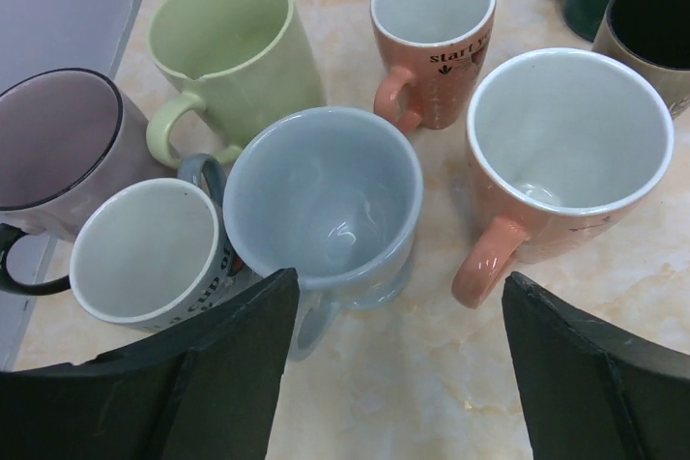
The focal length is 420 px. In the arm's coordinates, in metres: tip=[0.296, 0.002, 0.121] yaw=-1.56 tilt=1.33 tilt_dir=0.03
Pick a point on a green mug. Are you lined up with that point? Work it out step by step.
Green mug: at (228, 43)
Going straight down, the gripper lands at: (414, 340)
Error right in the image ≈ -0.116 m
Error up in the image ≈ 0.183 m
Image right, in the arm's axes = (cos(yaw), sin(yaw)) = (cos(-1.56), sin(-1.56)) = (0.011, -1.000)
Image up, in the arm's axes = (-sin(yaw), cos(yaw)) = (1.000, 0.011)
Move = error right × image right + error up × image up = -0.116 × (0.011, -1.000) + 0.183 × (1.000, 0.011) = (0.182, 0.118) m
New position = tip + move = (0.296, 0.002) + (0.182, 0.118) = (0.478, 0.120) m
Distance to move = √(0.182² + 0.118²) = 0.217 m
Lined up (within 0.02 m)? 0.217 ≥ 0.02, so no
